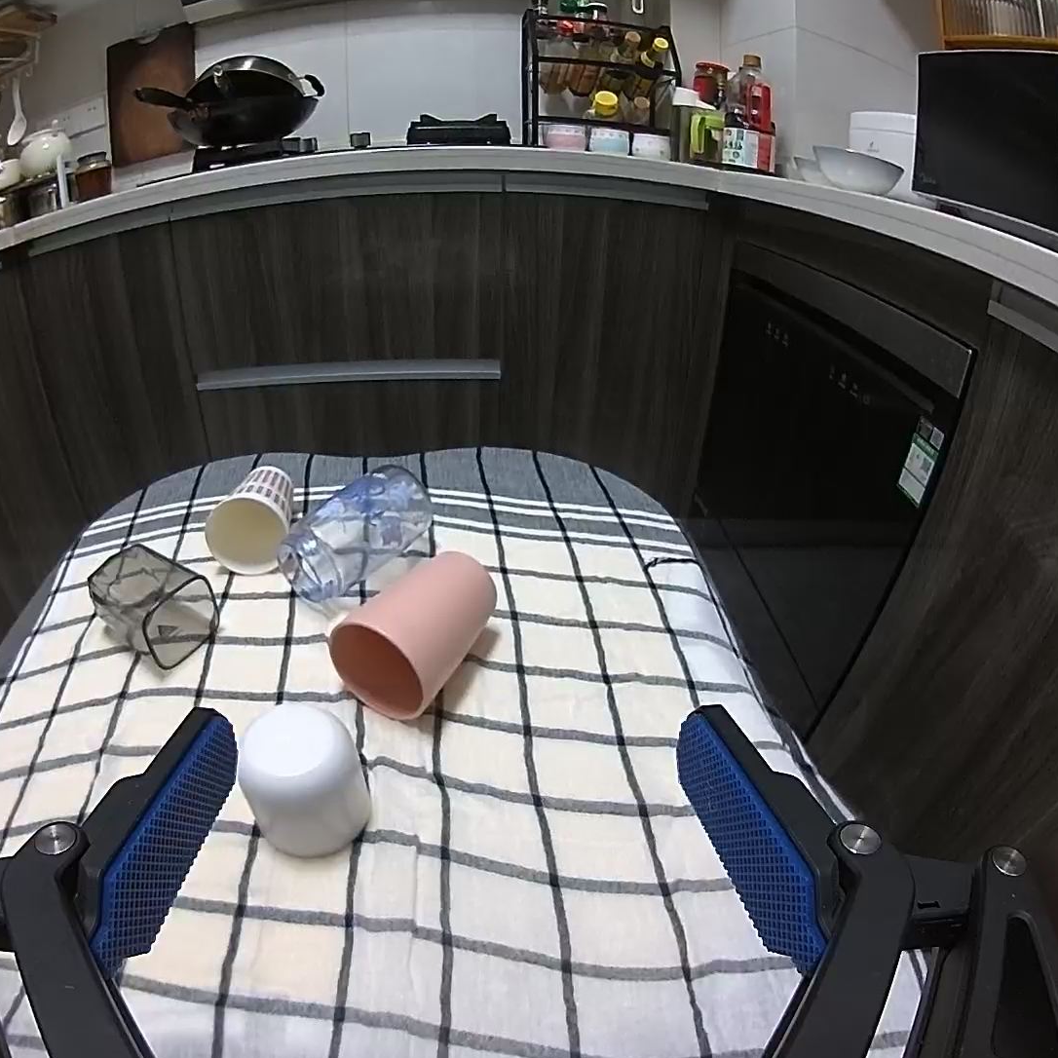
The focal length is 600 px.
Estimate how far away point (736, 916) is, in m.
0.243
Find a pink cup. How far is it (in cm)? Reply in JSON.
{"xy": [400, 637], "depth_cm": 33.6}
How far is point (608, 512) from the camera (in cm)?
55.6
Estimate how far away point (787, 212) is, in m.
0.661
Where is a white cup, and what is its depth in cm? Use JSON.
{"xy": [298, 761], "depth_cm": 27.0}
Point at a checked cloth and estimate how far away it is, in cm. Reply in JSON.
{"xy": [531, 954], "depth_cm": 24.2}
